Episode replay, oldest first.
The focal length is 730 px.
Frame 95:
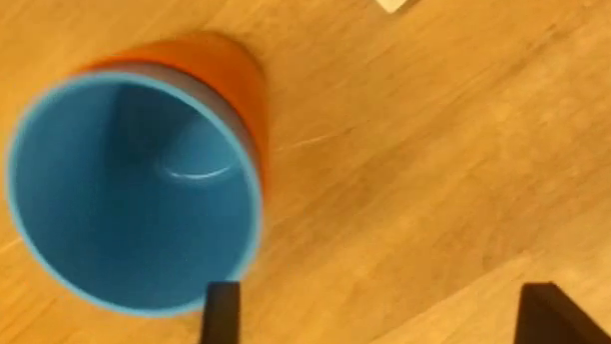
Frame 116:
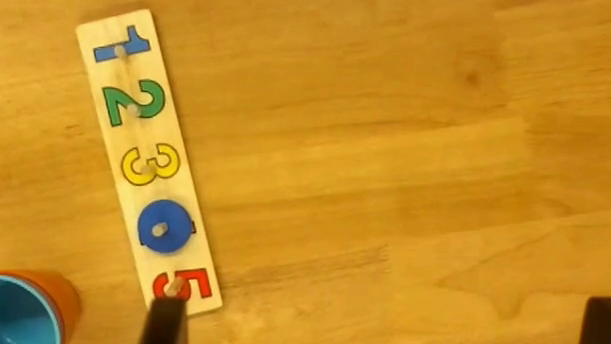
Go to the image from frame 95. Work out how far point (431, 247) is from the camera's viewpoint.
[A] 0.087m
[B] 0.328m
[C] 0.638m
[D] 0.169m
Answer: B
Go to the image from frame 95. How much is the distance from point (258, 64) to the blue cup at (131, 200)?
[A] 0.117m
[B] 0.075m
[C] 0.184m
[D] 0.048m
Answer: B
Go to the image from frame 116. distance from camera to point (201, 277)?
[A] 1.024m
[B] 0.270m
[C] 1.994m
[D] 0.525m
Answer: D
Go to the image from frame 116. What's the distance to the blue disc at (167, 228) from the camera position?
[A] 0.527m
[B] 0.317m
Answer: A
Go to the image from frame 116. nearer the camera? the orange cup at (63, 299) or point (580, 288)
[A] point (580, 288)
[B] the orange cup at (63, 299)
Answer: B
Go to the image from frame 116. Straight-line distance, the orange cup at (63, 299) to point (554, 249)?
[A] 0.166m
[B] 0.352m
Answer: B
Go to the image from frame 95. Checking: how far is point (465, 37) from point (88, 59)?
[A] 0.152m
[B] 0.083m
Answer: A
